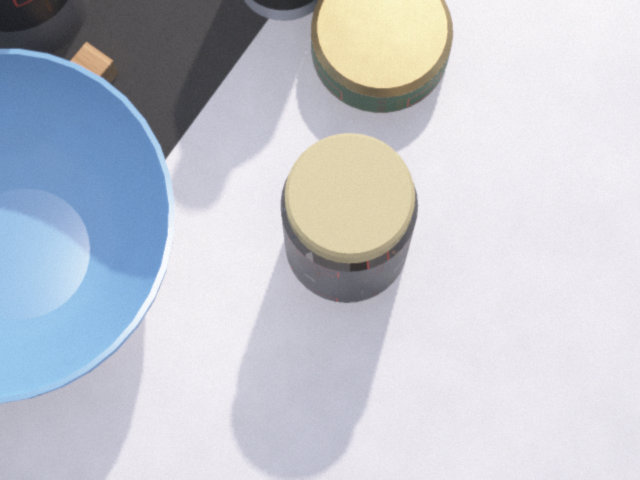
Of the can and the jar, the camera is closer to the jar.
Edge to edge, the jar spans 3 in.
